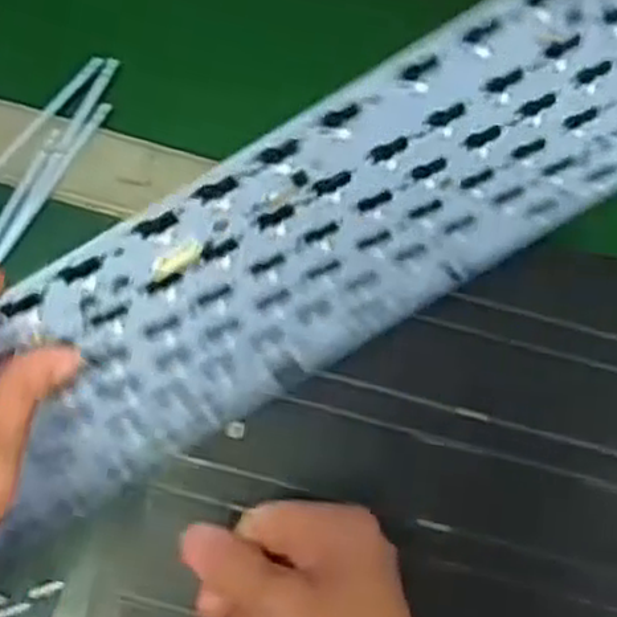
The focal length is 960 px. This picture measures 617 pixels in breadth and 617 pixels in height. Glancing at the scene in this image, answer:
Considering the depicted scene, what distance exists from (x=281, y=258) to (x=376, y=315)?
0.206ft

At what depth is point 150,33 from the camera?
2.444ft

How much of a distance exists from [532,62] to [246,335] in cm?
12.4

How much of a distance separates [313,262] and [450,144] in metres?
0.056

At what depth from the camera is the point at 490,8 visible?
0.255 m

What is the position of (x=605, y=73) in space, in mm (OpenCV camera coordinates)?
(91, -72, 298)

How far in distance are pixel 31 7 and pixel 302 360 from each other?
0.462 metres

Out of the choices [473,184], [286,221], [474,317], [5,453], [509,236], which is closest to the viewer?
[5,453]

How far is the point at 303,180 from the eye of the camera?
27.1cm

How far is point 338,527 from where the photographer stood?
1.063ft

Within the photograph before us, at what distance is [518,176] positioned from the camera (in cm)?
32.1

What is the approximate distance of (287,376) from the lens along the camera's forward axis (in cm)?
34.7

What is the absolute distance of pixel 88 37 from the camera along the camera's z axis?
28.35 inches

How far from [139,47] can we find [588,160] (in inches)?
19.51

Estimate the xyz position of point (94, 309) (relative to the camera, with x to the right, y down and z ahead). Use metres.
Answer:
(-0.061, 0.000, 0.275)

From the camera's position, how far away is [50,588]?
0.418m

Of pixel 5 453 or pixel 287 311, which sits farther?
pixel 287 311

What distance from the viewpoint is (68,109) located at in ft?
1.569

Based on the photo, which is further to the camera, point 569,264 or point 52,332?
point 569,264

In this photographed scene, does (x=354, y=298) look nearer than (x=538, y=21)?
No

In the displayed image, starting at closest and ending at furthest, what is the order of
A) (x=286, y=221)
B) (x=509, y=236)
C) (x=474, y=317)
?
1. (x=286, y=221)
2. (x=509, y=236)
3. (x=474, y=317)

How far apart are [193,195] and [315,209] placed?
0.043 metres

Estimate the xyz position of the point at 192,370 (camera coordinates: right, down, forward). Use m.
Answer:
(-0.039, 0.021, 0.322)
